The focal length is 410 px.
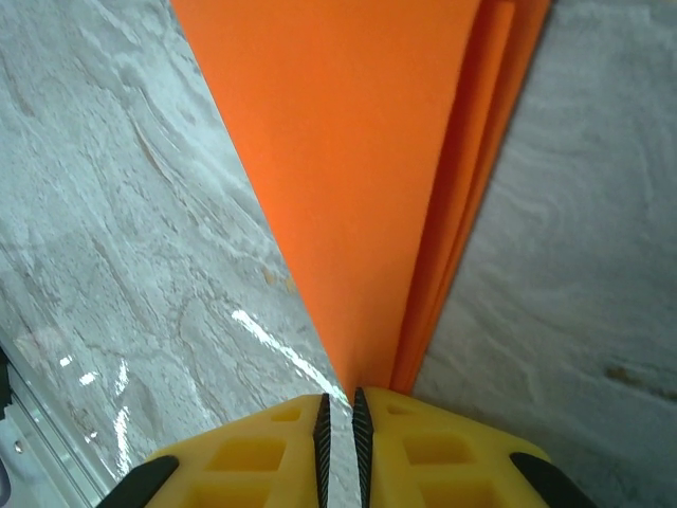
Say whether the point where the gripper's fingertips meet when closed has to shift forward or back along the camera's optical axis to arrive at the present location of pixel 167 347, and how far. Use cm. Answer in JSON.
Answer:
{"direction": "forward", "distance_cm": 5.1}

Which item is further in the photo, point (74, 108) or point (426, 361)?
point (74, 108)

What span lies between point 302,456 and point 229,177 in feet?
0.226

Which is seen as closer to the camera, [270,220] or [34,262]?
[270,220]

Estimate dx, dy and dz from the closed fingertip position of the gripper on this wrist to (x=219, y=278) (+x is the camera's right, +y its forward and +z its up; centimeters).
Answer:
(-3.5, 2.4, 2.9)

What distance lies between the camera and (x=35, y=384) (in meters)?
0.261

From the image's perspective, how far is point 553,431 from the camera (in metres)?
0.070

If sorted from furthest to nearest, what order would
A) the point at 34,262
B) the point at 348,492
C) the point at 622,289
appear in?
the point at 34,262
the point at 348,492
the point at 622,289

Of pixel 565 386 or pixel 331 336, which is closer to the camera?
pixel 565 386

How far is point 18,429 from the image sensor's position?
30.5 cm

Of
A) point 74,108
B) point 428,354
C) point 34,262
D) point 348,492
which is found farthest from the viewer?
point 34,262

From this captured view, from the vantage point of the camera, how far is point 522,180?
0.211 feet

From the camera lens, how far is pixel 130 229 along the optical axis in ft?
0.462

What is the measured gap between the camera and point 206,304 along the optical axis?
124 millimetres

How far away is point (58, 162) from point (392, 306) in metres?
0.154

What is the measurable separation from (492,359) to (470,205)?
0.028 meters

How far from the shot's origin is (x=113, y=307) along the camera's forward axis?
0.163m

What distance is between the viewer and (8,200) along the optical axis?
20.9 centimetres

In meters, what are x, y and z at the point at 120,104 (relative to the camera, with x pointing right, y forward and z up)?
(-0.068, 0.127, 0.047)

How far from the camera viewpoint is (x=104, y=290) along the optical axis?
16.5 cm

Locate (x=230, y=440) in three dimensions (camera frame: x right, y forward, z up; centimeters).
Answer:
(-1.9, 7.0, -3.2)

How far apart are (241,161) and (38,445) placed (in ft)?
1.015

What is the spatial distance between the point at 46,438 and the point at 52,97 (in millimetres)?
236

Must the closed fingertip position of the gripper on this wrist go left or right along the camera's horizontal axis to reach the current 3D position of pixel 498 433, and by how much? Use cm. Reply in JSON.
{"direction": "right", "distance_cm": 2.6}

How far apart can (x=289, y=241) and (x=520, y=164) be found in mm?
53

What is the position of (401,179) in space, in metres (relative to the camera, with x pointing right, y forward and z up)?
(0.011, 0.075, 0.014)

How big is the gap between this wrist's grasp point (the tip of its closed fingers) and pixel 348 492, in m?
0.028
